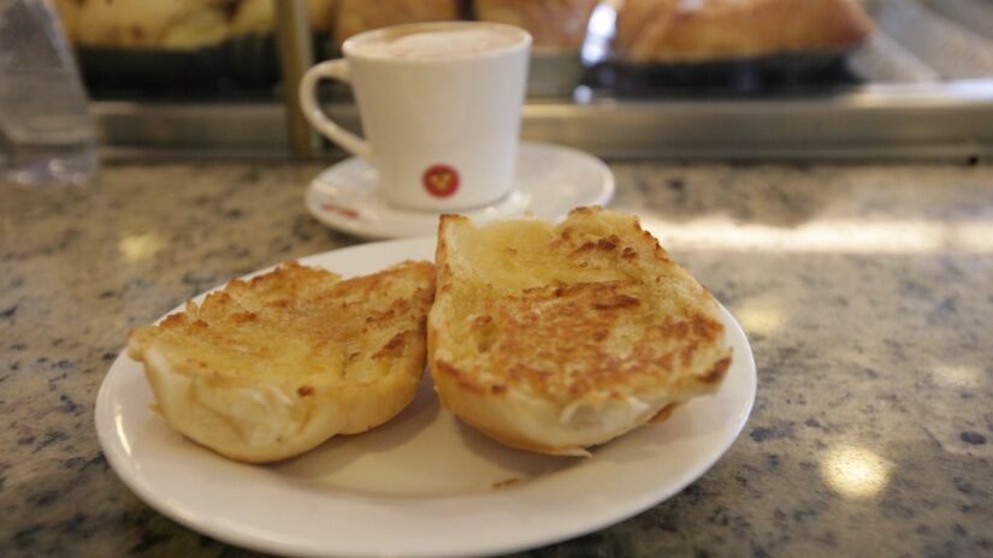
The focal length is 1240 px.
### What's the biggest dimension of the cup handle?
(1) 32 millimeters
(2) 50 millimeters
(3) 20 millimeters
(4) 13 millimeters
2

### the cup handle, width
(1) 46 millimeters
(2) 17 millimeters
(3) 28 millimeters
3

### Can you estimate how wide the white coffee cup actually is?
(1) 348 millimeters
(2) 44 millimeters
(3) 88 millimeters
(4) 175 millimeters
3

### Does the toasted bread half near column 289, row 358 or the white coffee cup sit farther from the camera?
(1) the toasted bread half
(2) the white coffee cup
2

